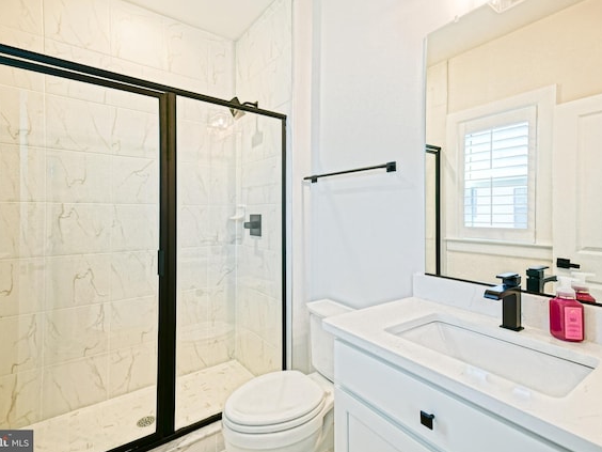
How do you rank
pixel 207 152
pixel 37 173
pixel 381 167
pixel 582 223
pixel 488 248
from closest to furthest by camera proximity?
pixel 582 223 → pixel 488 248 → pixel 381 167 → pixel 37 173 → pixel 207 152

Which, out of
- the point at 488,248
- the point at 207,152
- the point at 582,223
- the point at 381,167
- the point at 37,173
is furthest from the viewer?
the point at 207,152

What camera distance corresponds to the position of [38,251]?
1.66 m

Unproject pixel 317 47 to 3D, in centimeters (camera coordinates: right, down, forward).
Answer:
(10, -105, 184)

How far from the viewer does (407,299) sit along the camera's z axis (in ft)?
4.00

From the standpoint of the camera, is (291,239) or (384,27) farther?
(291,239)

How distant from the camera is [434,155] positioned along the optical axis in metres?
1.21

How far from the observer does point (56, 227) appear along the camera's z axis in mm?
1703

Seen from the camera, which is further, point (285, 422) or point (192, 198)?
point (192, 198)

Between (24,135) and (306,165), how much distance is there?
1.49 meters

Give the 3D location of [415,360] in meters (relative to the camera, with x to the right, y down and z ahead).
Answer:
(0.26, 0.30, 0.71)

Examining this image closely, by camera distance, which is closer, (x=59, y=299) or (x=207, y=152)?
(x=59, y=299)

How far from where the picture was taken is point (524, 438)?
54cm

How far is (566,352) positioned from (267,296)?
5.11 feet

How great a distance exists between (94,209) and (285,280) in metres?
1.18

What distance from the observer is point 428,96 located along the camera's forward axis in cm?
123

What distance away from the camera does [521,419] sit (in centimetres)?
53

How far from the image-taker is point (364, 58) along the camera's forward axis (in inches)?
60.0

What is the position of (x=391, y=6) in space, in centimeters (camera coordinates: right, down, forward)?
(40, -96, 138)

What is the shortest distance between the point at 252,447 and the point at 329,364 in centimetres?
48

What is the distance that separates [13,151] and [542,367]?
231 cm

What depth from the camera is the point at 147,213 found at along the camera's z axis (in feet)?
6.16

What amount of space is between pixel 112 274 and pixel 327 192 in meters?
1.36
